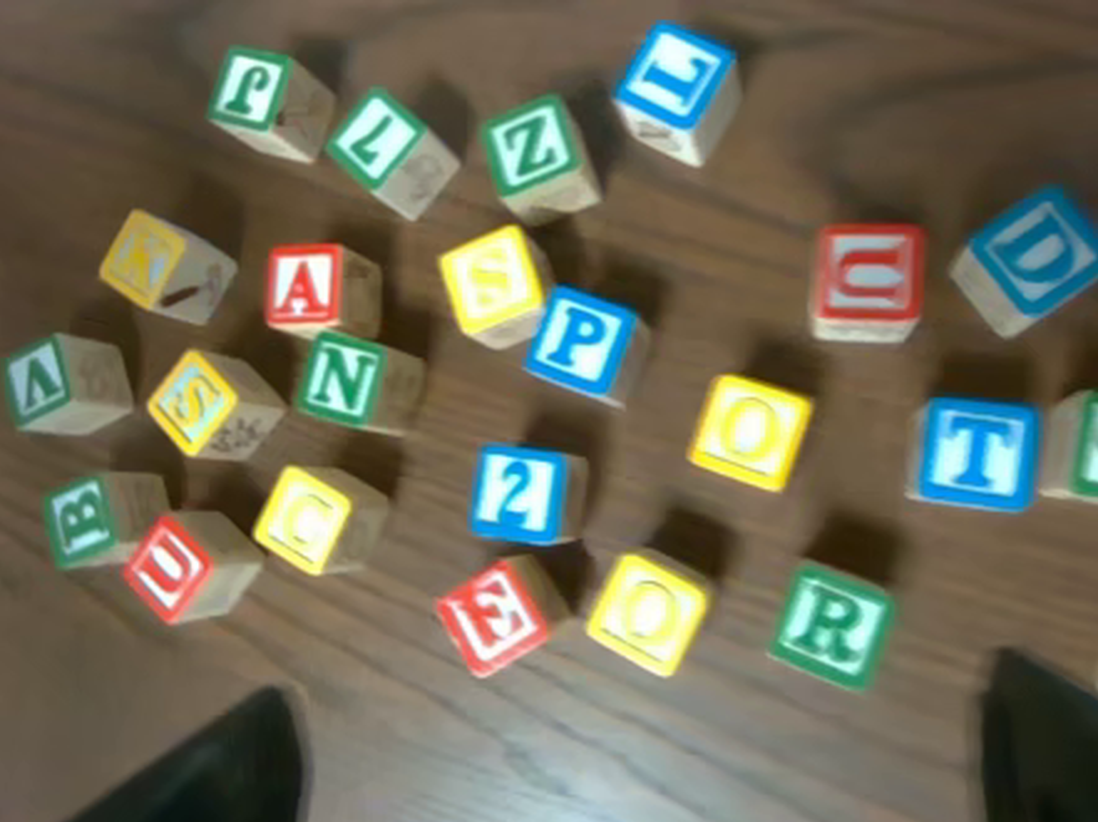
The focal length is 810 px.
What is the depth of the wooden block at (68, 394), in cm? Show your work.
True size ≈ 4.1 cm
Edge pixels: (52, 335), (79, 433)
Size in pixels = sqrt((79 - 52)^2 + (433 - 335)^2) = 102 px
Depth = focal length * true size / size in pixels = 810 * 4.1 / 102 = 32.6 cm
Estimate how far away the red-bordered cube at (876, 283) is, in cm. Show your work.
True size ≈ 3.2 cm
Edge pixels: (813, 283), (922, 283)
Size in pixels = 922 - 813 = 109 px
Depth = focal length * true size / size in pixels = 810 * 3.2 / 109 = 23.8 cm
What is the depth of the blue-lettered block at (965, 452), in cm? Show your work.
True size ≈ 3.3 cm
Edge pixels: (918, 448), (1037, 460)
Size in pixels = sqrt((1037 - 918)^2 + (460 - 448)^2) = 120 px
Depth = focal length * true size / size in pixels = 810 * 3.3 / 120 = 22.3 cm
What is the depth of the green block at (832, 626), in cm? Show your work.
True size ≈ 3.0 cm
Edge pixels: (782, 608), (883, 644)
Size in pixels = sqrt((883 - 782)^2 + (644 - 608)^2) = 107 px
Depth = focal length * true size / size in pixels = 810 * 3.0 / 107 = 22.7 cm
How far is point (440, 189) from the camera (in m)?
0.312
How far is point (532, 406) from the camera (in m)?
0.297
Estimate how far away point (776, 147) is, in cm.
28.3
